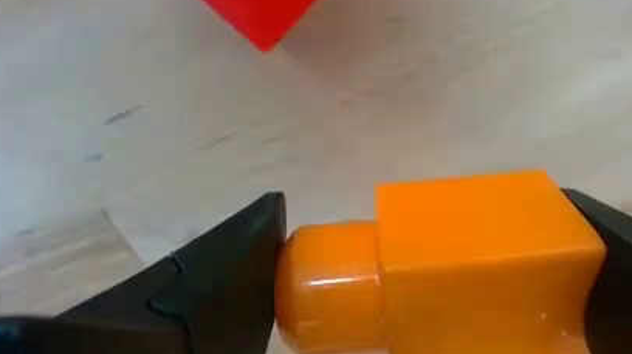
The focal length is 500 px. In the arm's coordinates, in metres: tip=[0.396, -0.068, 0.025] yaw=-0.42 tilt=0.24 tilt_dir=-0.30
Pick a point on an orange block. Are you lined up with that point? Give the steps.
Orange block: pixel (463, 262)
Going straight down, the gripper lands at: (424, 211)
Error right in the picture ≈ -0.002 m
Error up in the picture ≈ 0.005 m (measured in the arm's xy plane; from this camera angle, the point appears below the landing spot)
Picture right, in the arm's axes = (cos(yaw), sin(yaw)) = (cos(-0.42), sin(-0.42)) = (0.913, -0.408)
Picture up, in the arm's axes = (-sin(yaw), cos(yaw)) = (0.408, 0.913)
Move = error right × picture right + error up × picture up = -0.002 × (0.913, -0.408) + 0.005 × (0.408, 0.913) = (0.000, 0.005) m
Target = tip + move = (0.396, -0.068) + (0.000, 0.005) = (0.396, -0.063) m
Distance to move = √(0.000² + 0.005²) = 0.005 m
Lined up (within 0.02 m)? 0.005 < 0.02, so yes
